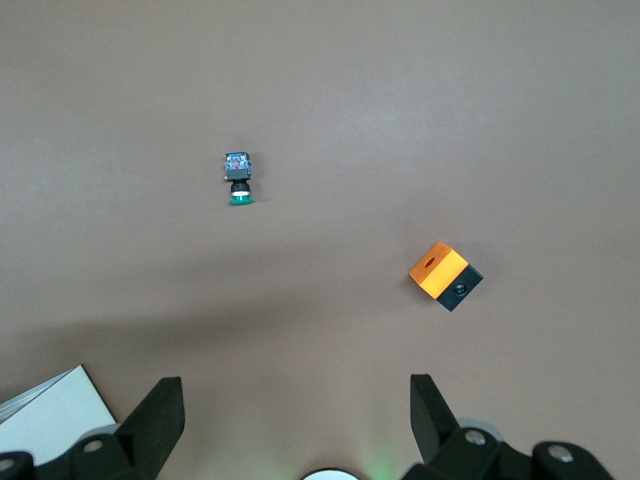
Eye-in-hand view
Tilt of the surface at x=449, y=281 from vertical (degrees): 89 deg
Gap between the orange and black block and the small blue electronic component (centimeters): 27.0 cm
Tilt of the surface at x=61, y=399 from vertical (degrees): 1 deg
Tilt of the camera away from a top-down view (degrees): 10 deg
